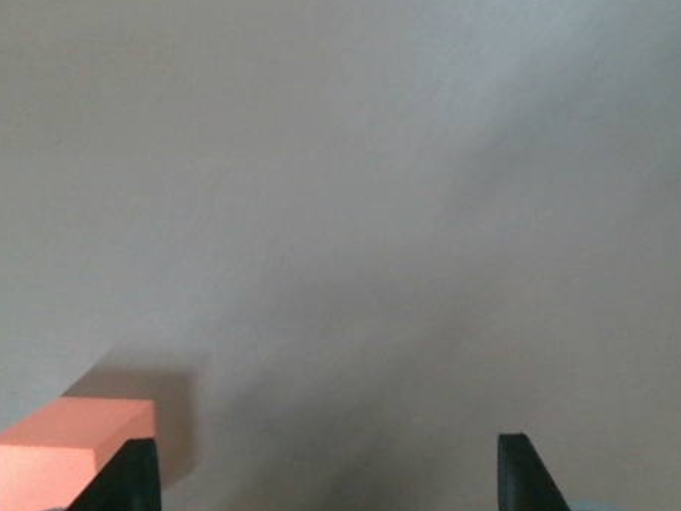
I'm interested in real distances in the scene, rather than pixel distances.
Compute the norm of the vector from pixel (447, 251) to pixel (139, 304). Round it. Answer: 0.18 m
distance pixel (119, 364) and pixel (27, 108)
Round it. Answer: 0.16 m
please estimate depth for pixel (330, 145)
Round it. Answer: 0.31 m
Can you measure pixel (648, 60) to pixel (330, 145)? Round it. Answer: 0.17 m
